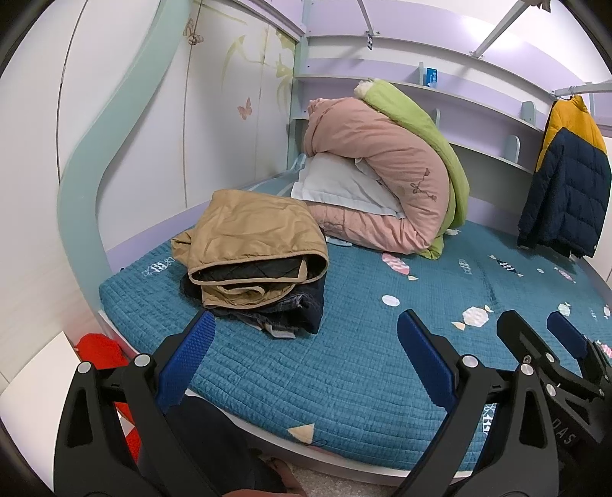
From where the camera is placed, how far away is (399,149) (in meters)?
0.599

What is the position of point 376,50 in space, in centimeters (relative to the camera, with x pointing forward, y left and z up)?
(87.8, -37.3, 104.6)

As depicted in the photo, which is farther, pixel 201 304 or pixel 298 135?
pixel 298 135

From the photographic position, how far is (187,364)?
7.9 cm

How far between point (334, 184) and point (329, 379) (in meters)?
0.538

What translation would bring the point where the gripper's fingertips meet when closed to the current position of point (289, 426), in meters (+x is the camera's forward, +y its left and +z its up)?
(0.119, 0.022, -0.205)

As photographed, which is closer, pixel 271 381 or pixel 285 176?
pixel 271 381

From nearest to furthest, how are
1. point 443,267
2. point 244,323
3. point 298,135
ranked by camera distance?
point 244,323 < point 443,267 < point 298,135

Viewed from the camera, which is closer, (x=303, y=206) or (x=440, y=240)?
(x=303, y=206)

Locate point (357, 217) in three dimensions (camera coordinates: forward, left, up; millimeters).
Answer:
(675, -149, 89)

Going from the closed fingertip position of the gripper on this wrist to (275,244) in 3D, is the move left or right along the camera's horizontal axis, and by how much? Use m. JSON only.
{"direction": "left", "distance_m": 0.048}

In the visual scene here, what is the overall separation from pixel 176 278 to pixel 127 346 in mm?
201

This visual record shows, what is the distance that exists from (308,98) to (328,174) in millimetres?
705

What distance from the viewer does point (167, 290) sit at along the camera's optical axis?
44.1 cm

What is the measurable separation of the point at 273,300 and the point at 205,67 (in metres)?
0.724

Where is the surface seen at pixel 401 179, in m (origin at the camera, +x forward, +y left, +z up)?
(0.620, -0.274, 0.197)

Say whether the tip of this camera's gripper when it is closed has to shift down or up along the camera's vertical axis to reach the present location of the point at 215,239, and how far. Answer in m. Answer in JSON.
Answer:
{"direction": "up", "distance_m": 0.051}

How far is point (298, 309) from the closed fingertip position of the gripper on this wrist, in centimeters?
23.0

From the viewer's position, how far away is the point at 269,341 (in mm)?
371

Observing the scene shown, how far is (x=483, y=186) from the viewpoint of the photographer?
989 mm

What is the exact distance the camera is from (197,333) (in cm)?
9.1

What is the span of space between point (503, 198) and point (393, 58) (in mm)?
968

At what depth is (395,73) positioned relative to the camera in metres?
0.897

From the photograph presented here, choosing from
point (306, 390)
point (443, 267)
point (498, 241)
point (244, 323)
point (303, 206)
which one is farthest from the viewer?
point (498, 241)

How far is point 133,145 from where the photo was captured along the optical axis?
1.412 ft

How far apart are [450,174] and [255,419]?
82.3cm

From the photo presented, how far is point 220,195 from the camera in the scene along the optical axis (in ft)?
1.691
